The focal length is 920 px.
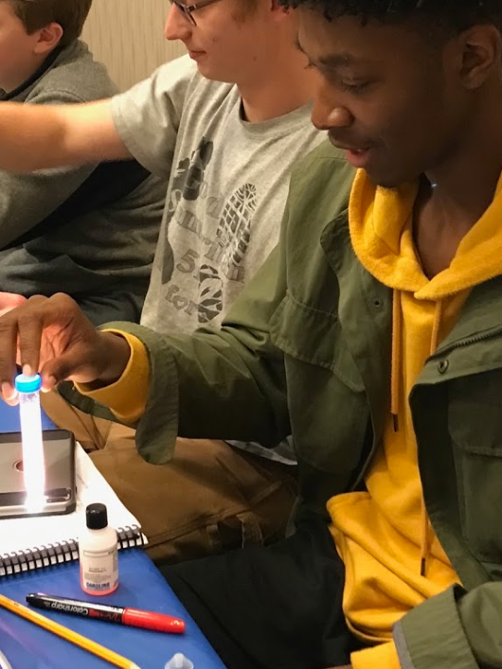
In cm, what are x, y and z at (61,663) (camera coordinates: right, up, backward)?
(-16, -27, -76)

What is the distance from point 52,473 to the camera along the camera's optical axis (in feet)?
3.22

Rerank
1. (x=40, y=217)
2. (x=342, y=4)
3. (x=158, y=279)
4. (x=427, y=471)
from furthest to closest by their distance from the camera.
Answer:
(x=40, y=217), (x=158, y=279), (x=427, y=471), (x=342, y=4)

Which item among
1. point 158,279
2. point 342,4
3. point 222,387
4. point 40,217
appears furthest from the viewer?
point 40,217

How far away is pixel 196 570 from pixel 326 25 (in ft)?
2.15

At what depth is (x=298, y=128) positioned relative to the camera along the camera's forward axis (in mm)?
1442

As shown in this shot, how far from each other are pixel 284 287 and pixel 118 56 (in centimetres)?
207

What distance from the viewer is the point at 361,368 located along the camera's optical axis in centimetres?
106

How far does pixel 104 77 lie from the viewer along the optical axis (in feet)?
6.79

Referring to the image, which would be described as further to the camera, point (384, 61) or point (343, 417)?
point (343, 417)

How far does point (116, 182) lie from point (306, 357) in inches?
38.5

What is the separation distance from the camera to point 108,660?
767 mm

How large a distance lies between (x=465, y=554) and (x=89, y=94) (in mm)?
1392

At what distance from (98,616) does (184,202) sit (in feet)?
2.96

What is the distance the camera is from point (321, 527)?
1183 mm

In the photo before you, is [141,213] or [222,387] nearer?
[222,387]

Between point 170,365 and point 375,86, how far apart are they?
43cm

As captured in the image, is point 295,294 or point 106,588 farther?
point 295,294

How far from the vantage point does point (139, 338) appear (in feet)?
3.67

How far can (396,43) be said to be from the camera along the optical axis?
84 cm

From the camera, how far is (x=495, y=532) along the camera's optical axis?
0.97 meters

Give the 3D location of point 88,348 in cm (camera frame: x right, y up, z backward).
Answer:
(-19, -2, -106)

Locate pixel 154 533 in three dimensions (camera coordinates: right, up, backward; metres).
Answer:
(-0.13, -0.26, -1.21)
